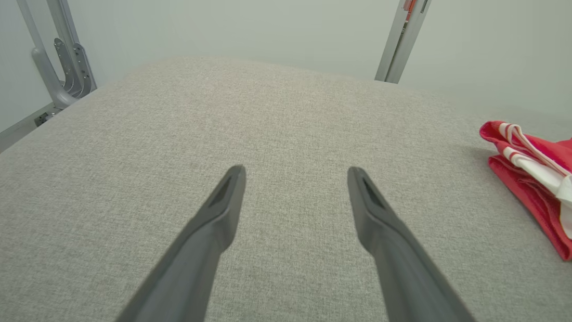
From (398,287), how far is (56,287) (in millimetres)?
204

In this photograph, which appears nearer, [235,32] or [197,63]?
[197,63]

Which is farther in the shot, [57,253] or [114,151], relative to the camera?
[114,151]

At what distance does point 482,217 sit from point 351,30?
63.7 cm

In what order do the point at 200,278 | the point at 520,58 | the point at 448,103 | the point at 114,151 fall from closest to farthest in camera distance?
the point at 200,278, the point at 114,151, the point at 448,103, the point at 520,58

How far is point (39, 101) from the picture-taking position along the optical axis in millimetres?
757

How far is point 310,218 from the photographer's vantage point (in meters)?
0.210

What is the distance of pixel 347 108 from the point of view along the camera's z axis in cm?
34.8

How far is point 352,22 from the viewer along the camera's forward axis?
69.2 cm

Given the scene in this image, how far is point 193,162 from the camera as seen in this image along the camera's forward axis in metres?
0.242

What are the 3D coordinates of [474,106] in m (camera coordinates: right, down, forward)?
(0.322, -0.093, 0.421)

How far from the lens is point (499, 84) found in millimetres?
739

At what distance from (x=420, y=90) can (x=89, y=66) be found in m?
1.038

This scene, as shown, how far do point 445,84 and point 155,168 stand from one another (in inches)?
33.23

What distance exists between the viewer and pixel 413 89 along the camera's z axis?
455 mm

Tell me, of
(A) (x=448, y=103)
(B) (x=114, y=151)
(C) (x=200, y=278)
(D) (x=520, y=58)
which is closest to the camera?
(C) (x=200, y=278)

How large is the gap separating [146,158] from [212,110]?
0.103 meters

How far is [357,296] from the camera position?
17.5 cm

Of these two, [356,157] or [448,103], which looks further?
[448,103]

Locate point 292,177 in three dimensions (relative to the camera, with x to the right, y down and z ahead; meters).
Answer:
(0.006, 0.015, 0.239)

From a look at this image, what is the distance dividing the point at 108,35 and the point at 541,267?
1.100 meters

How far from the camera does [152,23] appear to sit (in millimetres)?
758

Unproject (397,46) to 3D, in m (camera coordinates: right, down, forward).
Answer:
(0.323, -0.334, 0.726)
